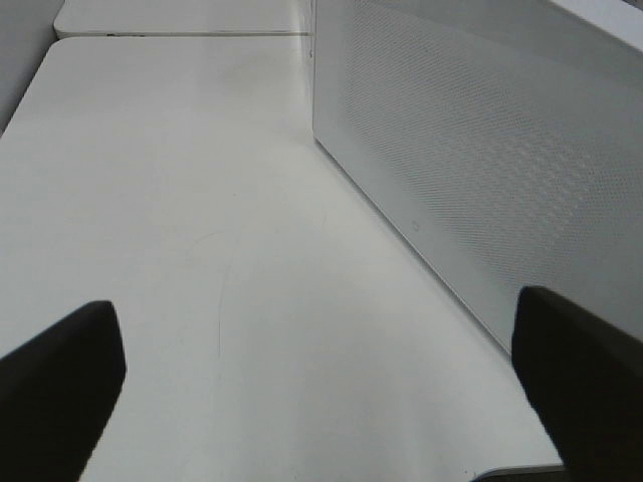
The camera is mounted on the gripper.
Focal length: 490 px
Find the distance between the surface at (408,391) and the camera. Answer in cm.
~36.9 centimetres.
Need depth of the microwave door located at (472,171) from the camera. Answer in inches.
~13.5 inches.
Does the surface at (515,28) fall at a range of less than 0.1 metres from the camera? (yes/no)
No.
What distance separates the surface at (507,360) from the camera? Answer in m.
~0.387 metres.
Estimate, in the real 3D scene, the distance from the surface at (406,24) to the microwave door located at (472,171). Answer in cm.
~11.2 centimetres.
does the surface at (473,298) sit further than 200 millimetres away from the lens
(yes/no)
Yes.
